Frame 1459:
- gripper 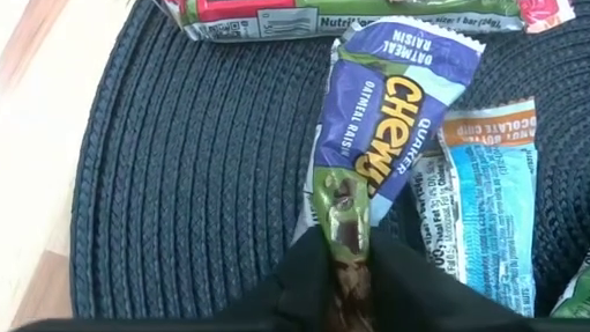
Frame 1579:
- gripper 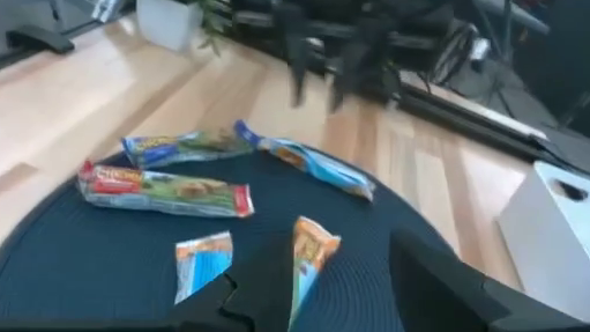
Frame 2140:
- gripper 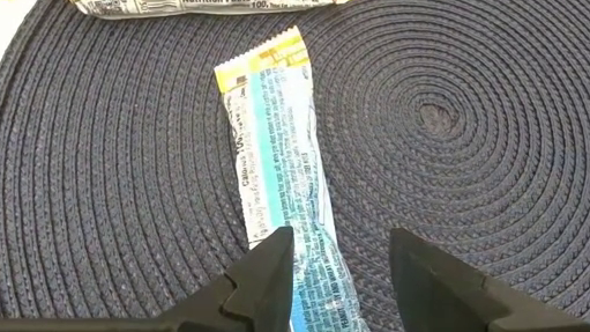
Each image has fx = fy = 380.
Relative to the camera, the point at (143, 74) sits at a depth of 163 millimeters.
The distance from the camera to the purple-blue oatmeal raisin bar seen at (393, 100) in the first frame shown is 99 millimeters.
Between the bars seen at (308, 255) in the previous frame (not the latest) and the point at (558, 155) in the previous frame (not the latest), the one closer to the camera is the bars seen at (308, 255) in the previous frame (not the latest).
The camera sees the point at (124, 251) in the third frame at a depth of 135 millimeters.
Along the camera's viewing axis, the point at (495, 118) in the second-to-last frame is 706 millimeters out.
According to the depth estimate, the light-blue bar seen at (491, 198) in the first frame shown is 100 millimeters from the camera.
